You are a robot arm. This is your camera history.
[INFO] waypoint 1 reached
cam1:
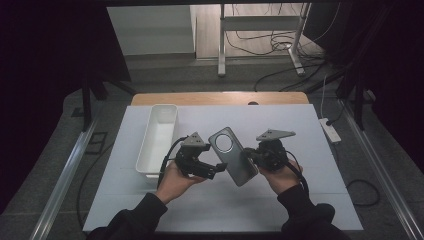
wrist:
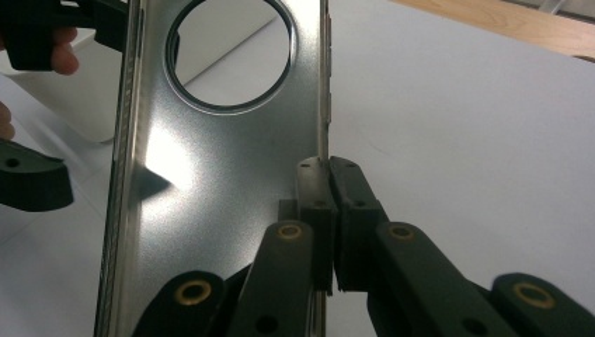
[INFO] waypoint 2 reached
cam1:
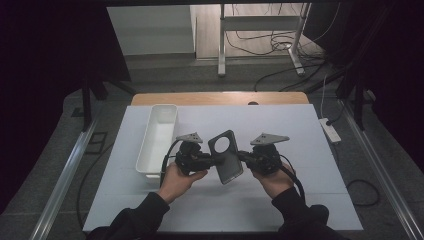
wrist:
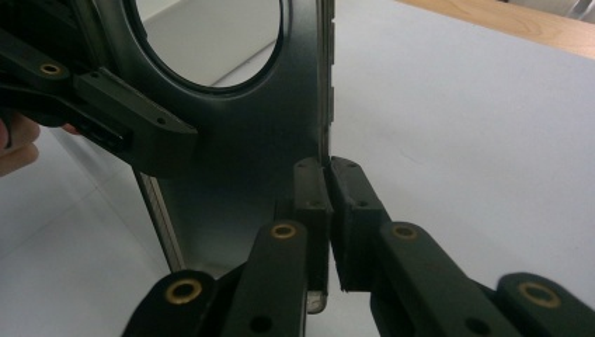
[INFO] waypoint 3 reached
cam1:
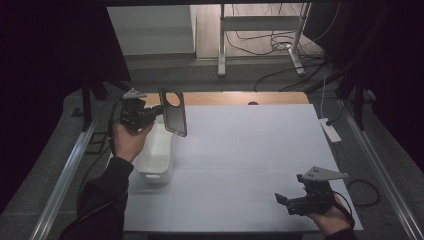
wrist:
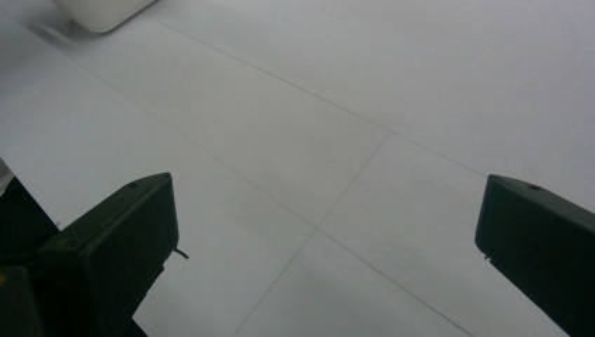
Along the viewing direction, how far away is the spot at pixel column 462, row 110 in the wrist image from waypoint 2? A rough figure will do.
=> Along the camera's viewing axis, the spot at pixel column 462, row 110 in the wrist image from waypoint 2 is 269 millimetres out.
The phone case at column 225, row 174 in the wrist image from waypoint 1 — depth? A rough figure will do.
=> Measured from the camera, the phone case at column 225, row 174 in the wrist image from waypoint 1 is 106 millimetres away.
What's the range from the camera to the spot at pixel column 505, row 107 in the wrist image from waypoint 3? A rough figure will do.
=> The spot at pixel column 505, row 107 in the wrist image from waypoint 3 sits 226 millimetres from the camera.
